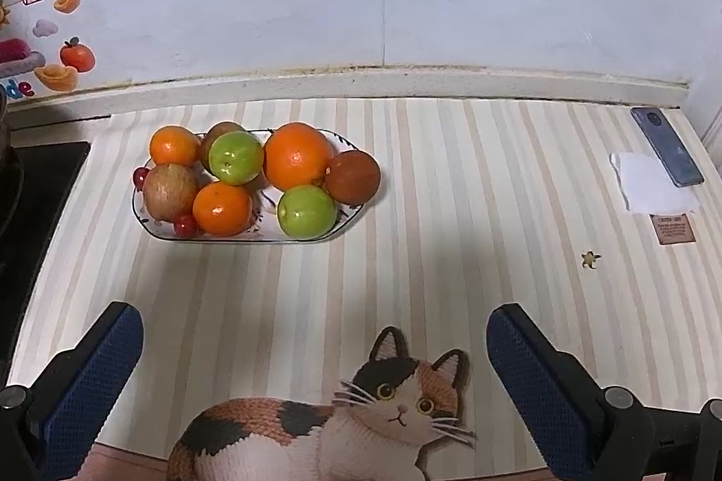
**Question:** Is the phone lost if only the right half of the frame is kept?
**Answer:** no

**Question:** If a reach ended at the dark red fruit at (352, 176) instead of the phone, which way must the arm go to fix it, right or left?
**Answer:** right

